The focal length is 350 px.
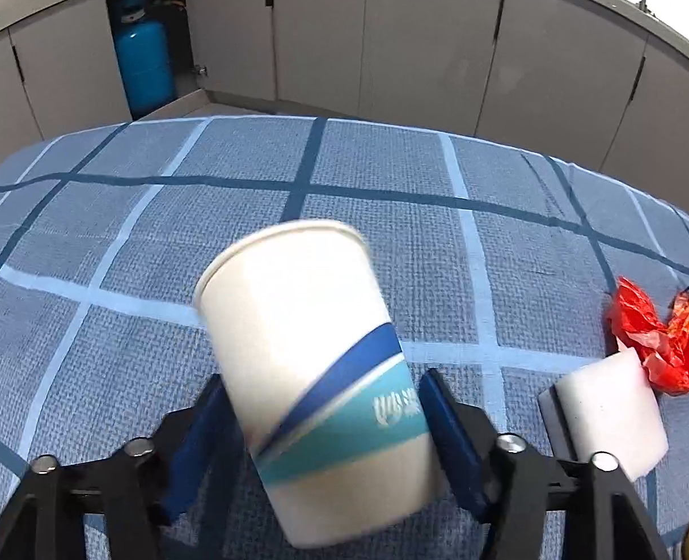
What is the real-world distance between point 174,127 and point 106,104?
3.982 ft

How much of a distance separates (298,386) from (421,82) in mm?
1156

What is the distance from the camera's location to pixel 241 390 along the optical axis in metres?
0.090

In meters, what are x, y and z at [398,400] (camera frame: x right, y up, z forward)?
(0.015, -0.032, 0.090)

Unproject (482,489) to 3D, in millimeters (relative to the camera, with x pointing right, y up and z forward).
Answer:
(32, -46, 64)

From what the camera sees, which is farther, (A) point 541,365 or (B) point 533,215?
(B) point 533,215

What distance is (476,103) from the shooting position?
0.948 metres

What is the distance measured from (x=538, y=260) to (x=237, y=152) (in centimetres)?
22.4

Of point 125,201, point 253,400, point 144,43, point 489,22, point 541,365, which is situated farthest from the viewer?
point 144,43

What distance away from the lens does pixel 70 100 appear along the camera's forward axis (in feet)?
2.855

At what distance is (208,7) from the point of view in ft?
3.568

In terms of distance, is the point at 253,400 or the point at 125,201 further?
the point at 125,201

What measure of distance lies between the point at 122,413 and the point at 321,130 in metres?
0.246

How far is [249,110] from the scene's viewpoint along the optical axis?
4.680ft

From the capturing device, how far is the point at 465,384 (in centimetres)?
13.9

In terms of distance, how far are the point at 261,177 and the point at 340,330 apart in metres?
0.169

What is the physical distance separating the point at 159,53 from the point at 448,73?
124.8 centimetres

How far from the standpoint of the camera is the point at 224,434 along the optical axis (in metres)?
0.121

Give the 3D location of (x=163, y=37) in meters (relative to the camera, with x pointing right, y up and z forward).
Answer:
(-0.801, 1.125, 1.160)

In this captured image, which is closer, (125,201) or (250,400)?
(250,400)

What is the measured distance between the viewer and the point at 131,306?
0.512 feet

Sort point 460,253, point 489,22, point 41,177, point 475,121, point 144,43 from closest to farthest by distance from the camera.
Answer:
point 460,253
point 41,177
point 489,22
point 475,121
point 144,43

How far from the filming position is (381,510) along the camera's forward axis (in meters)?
0.076
